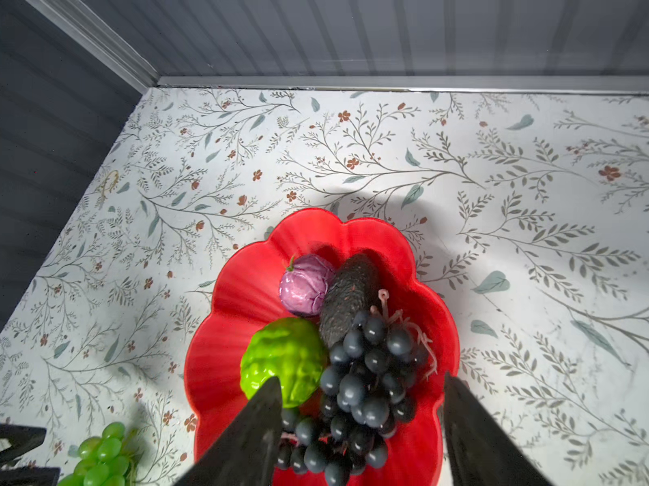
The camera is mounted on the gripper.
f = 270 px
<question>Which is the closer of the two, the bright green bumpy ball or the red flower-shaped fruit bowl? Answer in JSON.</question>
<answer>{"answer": "bright green bumpy ball"}</answer>
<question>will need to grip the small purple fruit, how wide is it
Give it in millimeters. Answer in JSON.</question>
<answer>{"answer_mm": 43}</answer>
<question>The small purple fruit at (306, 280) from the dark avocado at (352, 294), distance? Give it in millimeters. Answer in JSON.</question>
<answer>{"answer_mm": 47}</answer>
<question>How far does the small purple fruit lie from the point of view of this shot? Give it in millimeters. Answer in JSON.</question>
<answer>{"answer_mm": 252}</answer>
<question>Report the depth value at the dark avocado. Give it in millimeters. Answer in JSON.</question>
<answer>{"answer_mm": 233}</answer>
